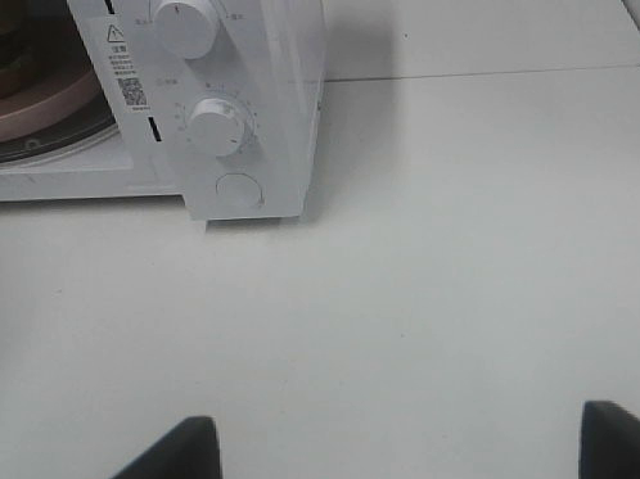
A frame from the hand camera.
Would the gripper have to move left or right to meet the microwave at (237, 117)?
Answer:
left
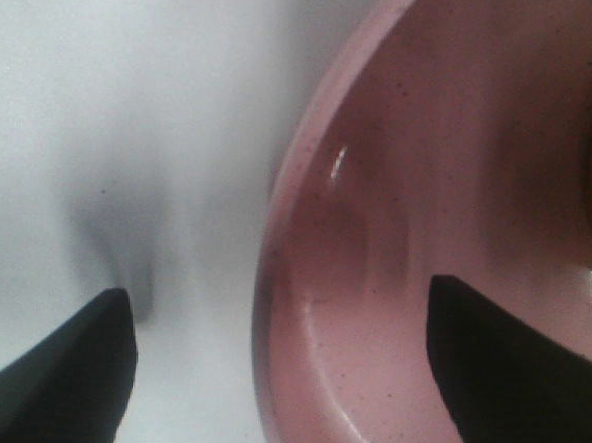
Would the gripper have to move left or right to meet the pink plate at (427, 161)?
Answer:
right
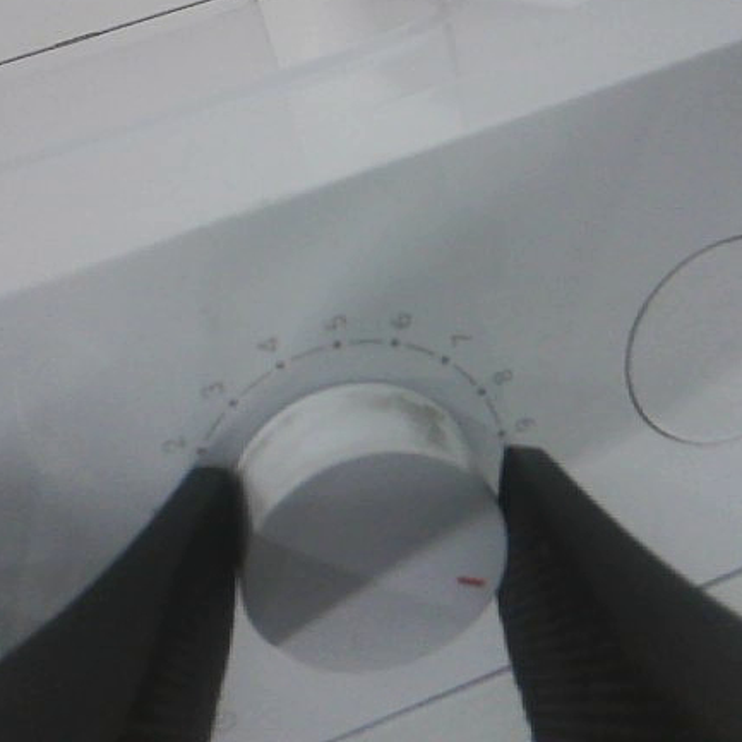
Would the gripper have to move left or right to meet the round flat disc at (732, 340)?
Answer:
right
